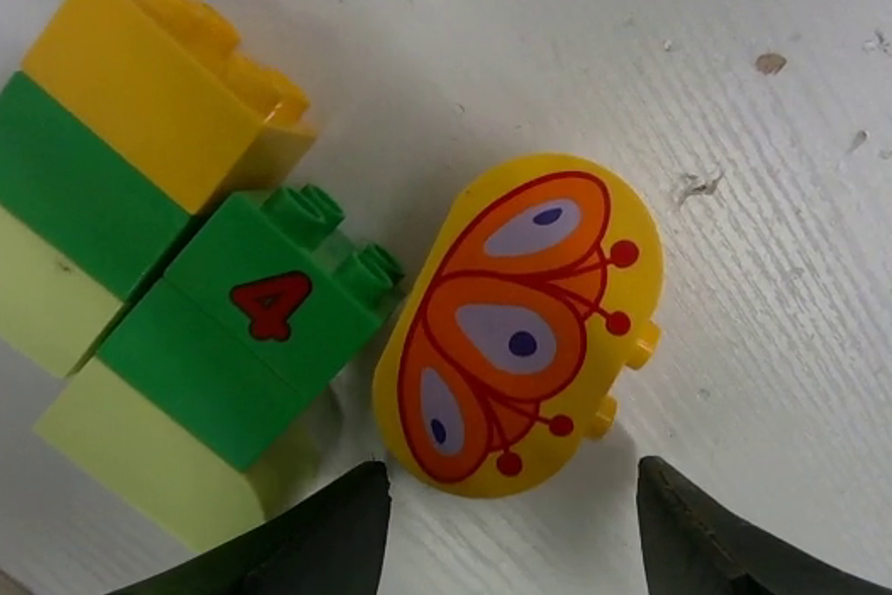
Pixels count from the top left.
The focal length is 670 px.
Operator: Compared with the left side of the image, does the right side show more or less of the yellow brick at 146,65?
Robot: Less.
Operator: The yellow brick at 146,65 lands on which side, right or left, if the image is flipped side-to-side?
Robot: Right.
